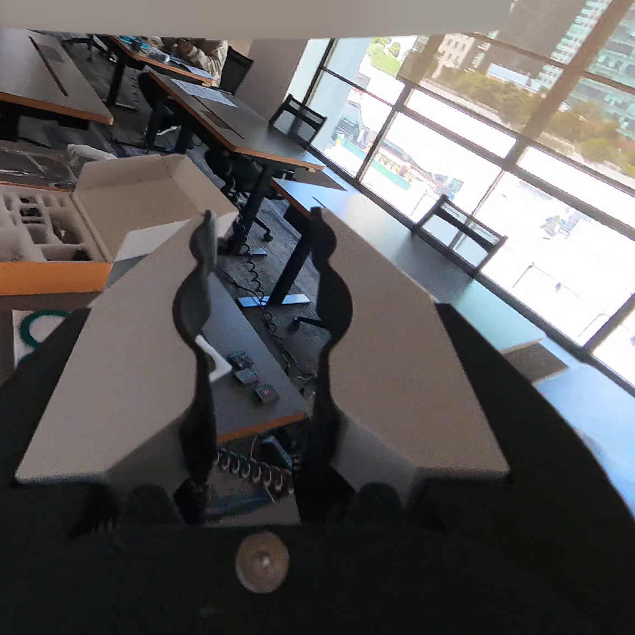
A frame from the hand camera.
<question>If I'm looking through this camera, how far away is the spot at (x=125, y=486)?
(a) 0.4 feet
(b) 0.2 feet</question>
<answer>b</answer>
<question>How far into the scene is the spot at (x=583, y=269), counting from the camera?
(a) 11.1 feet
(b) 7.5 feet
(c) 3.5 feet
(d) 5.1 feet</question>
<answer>a</answer>
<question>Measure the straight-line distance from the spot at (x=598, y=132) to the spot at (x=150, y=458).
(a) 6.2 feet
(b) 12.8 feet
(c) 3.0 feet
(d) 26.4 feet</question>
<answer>b</answer>
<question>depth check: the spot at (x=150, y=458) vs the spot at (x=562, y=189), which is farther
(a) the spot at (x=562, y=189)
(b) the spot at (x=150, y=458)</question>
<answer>a</answer>
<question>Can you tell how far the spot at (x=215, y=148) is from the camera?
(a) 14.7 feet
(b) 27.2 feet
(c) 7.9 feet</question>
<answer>c</answer>
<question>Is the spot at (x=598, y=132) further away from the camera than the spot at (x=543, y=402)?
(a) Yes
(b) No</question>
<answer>a</answer>
